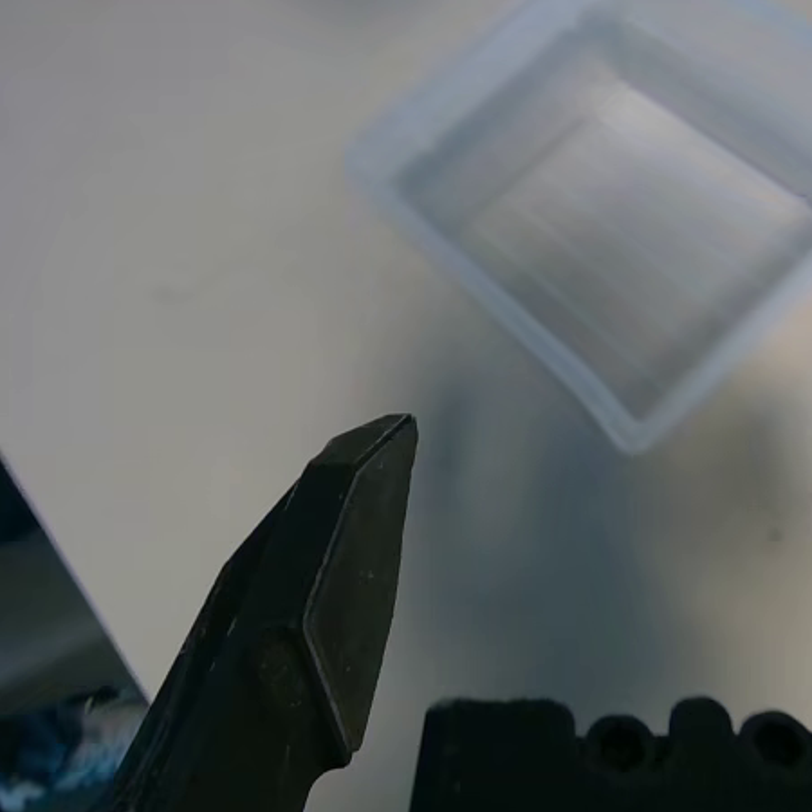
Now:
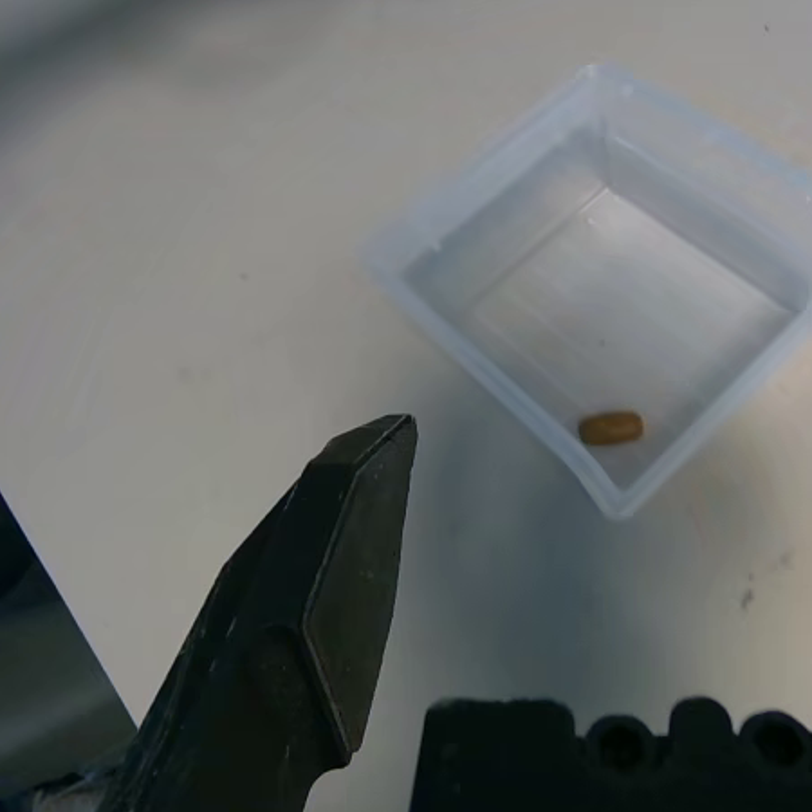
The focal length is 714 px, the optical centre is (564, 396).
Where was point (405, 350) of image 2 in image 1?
[401, 270]
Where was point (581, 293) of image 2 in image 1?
[594, 202]
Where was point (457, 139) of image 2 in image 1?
[456, 31]
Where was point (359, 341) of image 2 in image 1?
[352, 261]
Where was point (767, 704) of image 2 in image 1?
[795, 655]
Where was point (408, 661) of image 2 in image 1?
[409, 604]
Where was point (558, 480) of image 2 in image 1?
[568, 411]
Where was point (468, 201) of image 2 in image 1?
[468, 100]
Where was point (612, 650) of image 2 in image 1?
[626, 595]
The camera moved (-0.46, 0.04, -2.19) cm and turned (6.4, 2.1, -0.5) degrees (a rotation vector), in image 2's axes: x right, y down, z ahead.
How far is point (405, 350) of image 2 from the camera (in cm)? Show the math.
In image 1: (401, 270)
Lens distortion: small
With the camera's turn undone = (401, 270) rotated by (-6.4, -2.1, 0.5) degrees = (376, 349)
Disparity in x = 376 - 405 = -29 px
Pixels from centre = 376 - 564 = -188 px
Depth = (focal length · move right - pixels from centre · move ahead) / disparity = (714 · (-0.46) - (-188) · (-2.19)) / (-29) = (-328.44 - 411.72) / (-29) = -740.16 / (-29) = 25.5 cm
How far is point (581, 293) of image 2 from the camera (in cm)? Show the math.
In image 1: (594, 202)
Lens distortion: small
With the camera's turn undone = (594, 202) rotated by (-6.4, -2.1, 0.5) degrees = (569, 286)
Disparity in x = 569 - 581 = -12 px
Pixels from centre = 569 - 564 = 5 px
Depth = (focal length · move right - pixels from centre · move ahead) / disparity = (714 · (-0.46) - 5 · (-2.19)) / (-12) = (-328.44 - (-10.95)) / (-12) = -317.49 / (-12) = 26.5 cm
